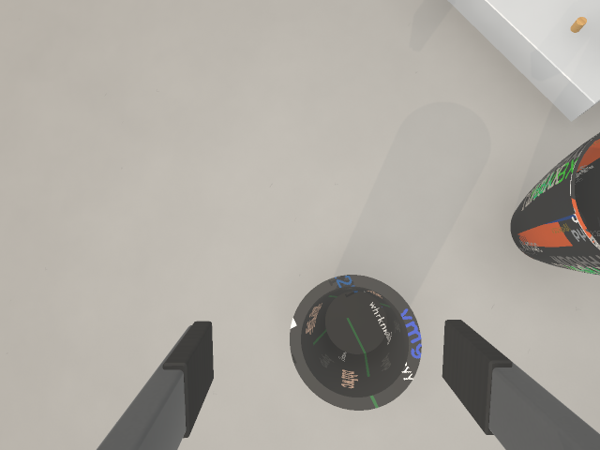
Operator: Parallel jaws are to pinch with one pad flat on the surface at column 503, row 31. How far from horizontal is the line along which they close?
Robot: 0°
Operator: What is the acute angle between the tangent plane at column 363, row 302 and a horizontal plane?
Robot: 0°
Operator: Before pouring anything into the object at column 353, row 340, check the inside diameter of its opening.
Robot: 4.5cm
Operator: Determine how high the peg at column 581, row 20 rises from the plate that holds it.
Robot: 0.6cm
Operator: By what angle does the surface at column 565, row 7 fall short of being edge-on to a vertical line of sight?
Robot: 90°
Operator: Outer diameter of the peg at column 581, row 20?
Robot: 0.5cm
